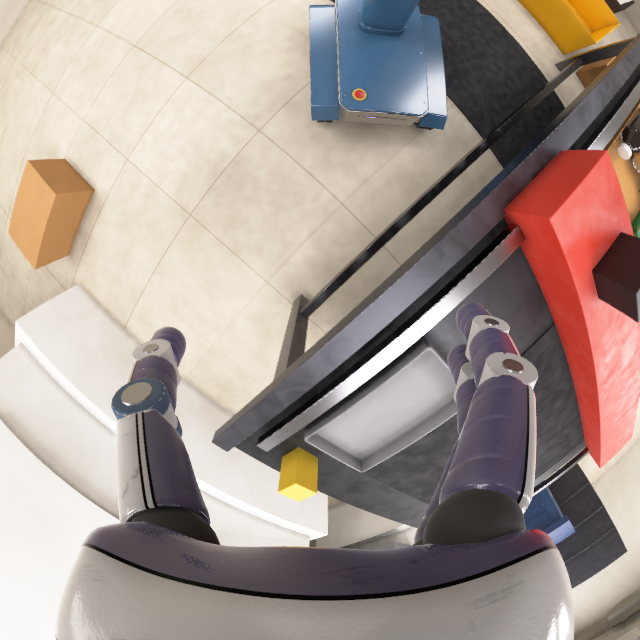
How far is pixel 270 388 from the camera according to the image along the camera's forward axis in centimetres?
49.0

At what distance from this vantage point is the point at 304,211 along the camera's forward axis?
116.0 centimetres

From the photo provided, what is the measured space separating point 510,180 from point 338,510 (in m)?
2.66

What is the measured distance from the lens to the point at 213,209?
1150 mm

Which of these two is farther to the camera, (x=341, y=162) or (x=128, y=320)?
(x=128, y=320)

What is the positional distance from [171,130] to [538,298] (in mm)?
1508

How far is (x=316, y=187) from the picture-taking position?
1.11 metres

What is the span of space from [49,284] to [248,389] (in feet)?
5.38

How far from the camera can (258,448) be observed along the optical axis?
0.58 metres

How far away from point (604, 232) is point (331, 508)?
2748 mm

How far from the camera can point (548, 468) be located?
0.69m

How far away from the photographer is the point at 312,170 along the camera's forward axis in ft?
3.54

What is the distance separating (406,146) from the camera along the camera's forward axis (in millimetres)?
1019

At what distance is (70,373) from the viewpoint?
3.151 ft

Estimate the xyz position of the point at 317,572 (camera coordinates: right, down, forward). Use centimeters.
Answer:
(0.0, 3.1, 2.4)

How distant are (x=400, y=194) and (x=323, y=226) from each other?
0.38 m

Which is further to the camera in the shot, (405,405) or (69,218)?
(69,218)

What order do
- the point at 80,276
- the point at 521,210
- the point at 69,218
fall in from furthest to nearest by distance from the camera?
the point at 80,276 → the point at 69,218 → the point at 521,210

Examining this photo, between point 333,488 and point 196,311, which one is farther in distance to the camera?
point 196,311

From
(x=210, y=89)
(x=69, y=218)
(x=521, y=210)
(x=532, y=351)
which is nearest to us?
(x=521, y=210)

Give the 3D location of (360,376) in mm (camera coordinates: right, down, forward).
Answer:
(64, 90, 435)

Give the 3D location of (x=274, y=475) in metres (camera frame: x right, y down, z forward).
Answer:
(-0.285, 0.975, 1.549)

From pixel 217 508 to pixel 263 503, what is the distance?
0.27 m
